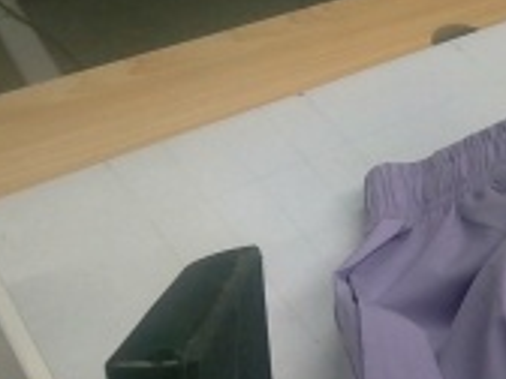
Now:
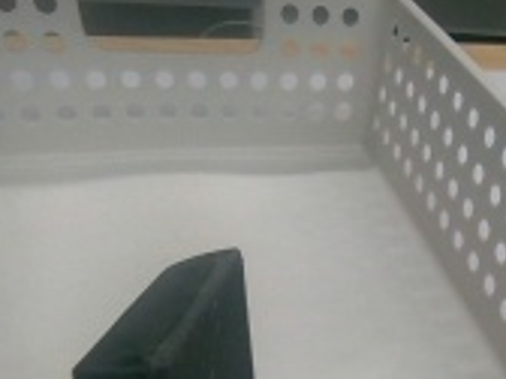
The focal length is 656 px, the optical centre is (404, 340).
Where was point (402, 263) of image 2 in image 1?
out of view
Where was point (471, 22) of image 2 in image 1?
out of view
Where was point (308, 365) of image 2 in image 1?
out of view
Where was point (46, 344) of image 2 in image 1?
out of view
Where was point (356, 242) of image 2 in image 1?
out of view
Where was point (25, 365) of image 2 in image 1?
out of view
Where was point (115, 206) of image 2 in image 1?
out of view
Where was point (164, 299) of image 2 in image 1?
on the gripper
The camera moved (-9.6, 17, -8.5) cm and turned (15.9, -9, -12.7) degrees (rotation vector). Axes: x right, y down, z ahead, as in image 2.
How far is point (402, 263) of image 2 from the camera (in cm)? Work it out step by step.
In image 1: out of view, so can't triangulate
Estimated depth ≈ 29.4 cm
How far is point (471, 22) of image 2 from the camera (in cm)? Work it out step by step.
In image 1: out of view, so can't triangulate
Estimated depth ≈ 179.9 cm
